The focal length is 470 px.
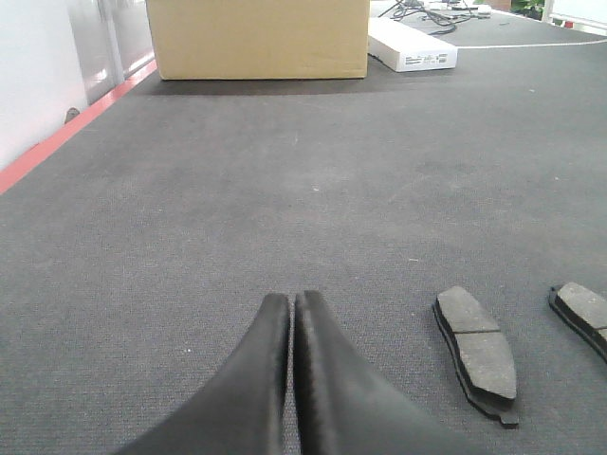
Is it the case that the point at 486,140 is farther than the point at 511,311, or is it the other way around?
the point at 486,140

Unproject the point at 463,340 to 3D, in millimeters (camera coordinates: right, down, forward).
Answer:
(112, 89, 316)

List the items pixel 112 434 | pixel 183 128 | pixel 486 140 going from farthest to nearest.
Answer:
pixel 183 128
pixel 486 140
pixel 112 434

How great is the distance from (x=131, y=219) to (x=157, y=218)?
2.8 cm

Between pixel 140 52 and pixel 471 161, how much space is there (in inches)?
36.97

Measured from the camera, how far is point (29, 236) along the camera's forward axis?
478mm

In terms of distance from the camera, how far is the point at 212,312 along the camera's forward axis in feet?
1.200

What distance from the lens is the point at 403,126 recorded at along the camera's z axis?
739 millimetres

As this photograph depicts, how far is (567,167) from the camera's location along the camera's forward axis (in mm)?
583

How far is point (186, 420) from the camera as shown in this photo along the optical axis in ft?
0.227

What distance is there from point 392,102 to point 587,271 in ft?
1.746

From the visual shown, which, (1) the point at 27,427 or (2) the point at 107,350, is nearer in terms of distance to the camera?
(1) the point at 27,427

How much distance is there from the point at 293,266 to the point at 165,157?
32.2 centimetres

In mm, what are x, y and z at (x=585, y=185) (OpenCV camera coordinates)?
(330, -25, 538)

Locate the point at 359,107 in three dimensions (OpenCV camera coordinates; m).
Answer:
(0.116, -0.180, 0.840)

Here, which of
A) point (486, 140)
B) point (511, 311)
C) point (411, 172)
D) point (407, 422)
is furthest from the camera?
point (486, 140)

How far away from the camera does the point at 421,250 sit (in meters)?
0.432

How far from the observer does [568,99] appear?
850 mm

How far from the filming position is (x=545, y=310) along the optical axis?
35.7 cm

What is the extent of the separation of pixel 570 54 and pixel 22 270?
1.299 meters

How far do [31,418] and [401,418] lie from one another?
0.298 m

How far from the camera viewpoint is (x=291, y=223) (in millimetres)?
481

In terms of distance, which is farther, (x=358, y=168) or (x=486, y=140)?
(x=486, y=140)
